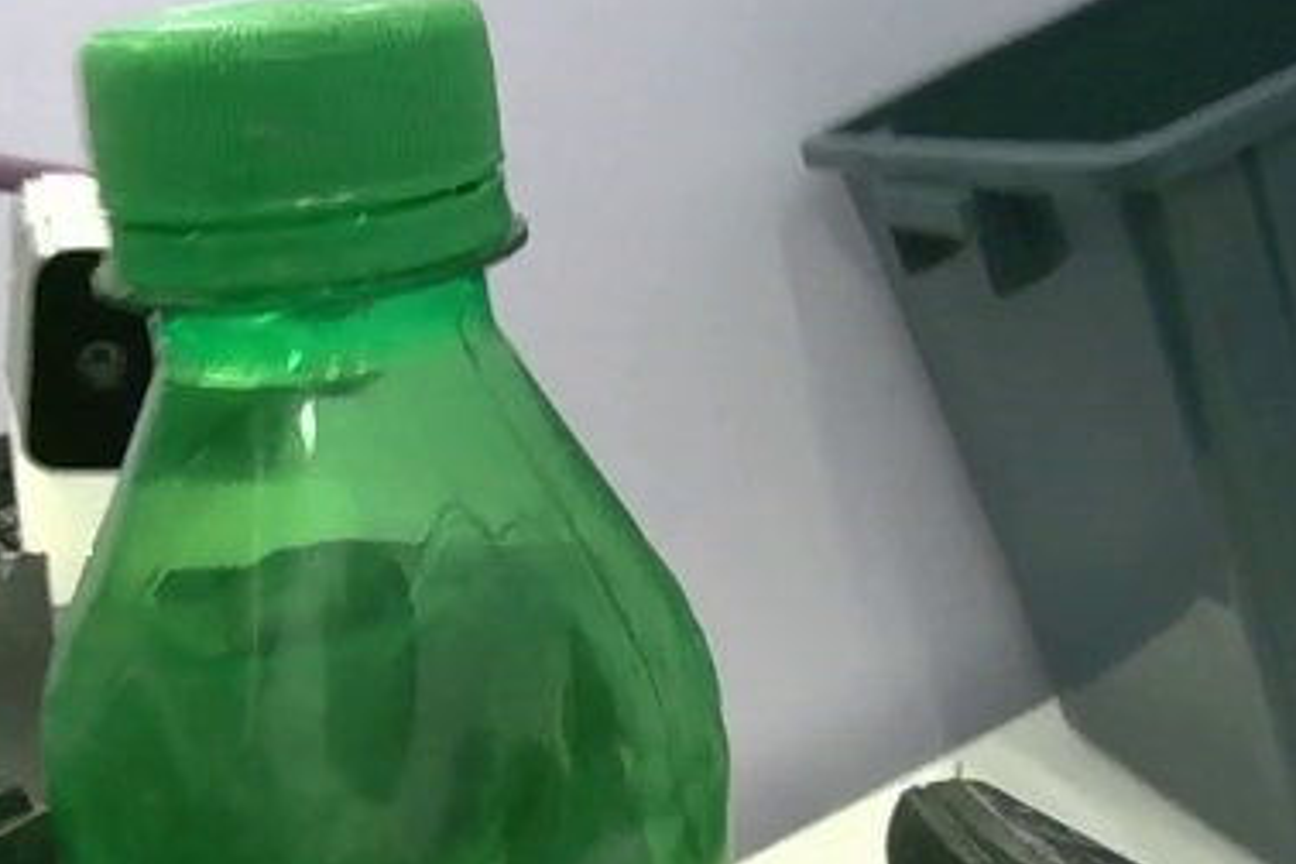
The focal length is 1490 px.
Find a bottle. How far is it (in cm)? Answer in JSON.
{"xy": [385, 701], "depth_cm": 10.1}
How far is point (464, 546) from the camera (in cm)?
10.1
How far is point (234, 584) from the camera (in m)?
0.102
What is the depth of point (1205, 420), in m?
0.512
